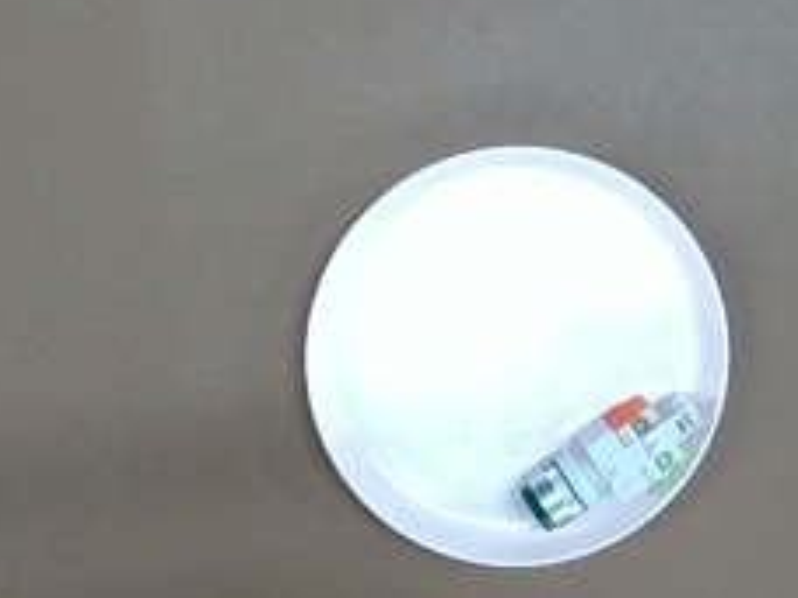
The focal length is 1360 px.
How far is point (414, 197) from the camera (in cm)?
59.1
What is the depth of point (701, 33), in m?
0.588
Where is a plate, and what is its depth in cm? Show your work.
Pixel: (516, 288)
Edges: (306, 356), (729, 356)
Apparent size = 729 − 306 = 423 px
Actual size ≈ 18.6 cm
Distance from the camera = focal length × actual size ÷ apparent size = 1360 × 18.6 ÷ 423 = 59.8 cm
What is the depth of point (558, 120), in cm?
59.5
